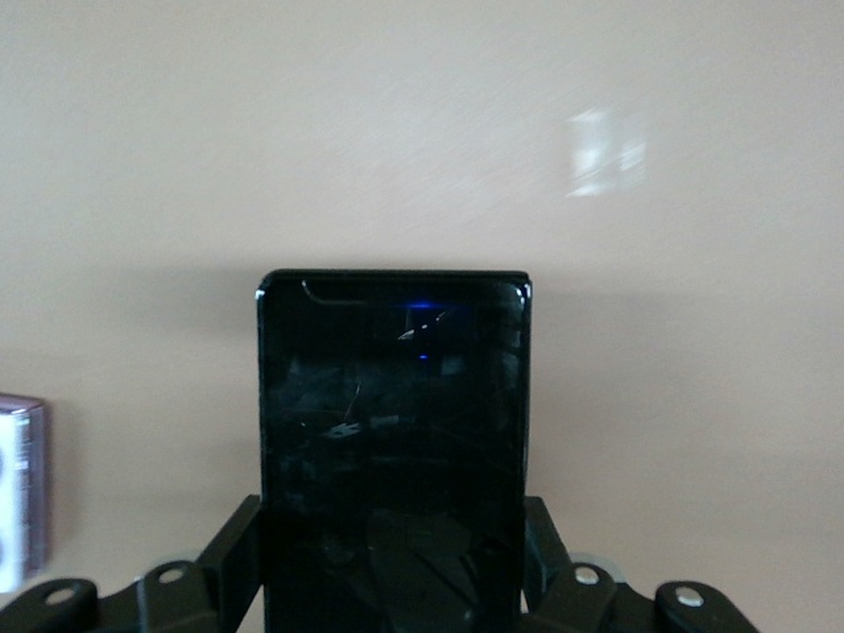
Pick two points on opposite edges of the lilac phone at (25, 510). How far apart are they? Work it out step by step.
Physical size ≈ 8.3 cm
Edges: (25, 397), (25, 582)
Size in pixels = 582 - 397 = 185 px
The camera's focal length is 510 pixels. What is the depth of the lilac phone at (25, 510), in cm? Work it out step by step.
Depth = focal length * physical size / size in pixels = 510 * 8.3 / 185 = 22.9 cm
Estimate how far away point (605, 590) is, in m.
0.104
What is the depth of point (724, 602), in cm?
9.9
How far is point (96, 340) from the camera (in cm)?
21.4
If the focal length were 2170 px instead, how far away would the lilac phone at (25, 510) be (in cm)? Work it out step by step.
Depth = focal length * physical size / size in pixels = 2170 * 8.3 / 185 = 97.4 cm
